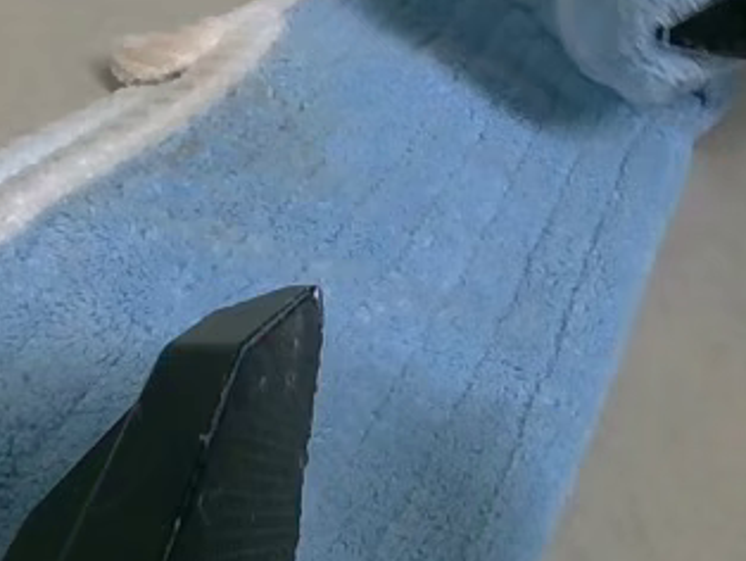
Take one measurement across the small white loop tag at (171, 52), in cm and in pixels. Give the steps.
True size: about 2.4 cm
Opposite edges: (108, 67), (219, 41)
Size in pixels = sqrt((219 - 108)^2 + (67 - 41)^2) = 114 px
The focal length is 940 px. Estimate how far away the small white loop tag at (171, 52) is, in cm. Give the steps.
Depth = focal length * true size / size in pixels = 940 * 2.4 / 114 = 19.8 cm
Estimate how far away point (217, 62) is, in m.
0.20
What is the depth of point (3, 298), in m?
0.14
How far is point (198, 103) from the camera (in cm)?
18.7
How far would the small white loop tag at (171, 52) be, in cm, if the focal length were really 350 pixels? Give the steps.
Depth = focal length * true size / size in pixels = 350 * 2.4 / 114 = 7.4 cm
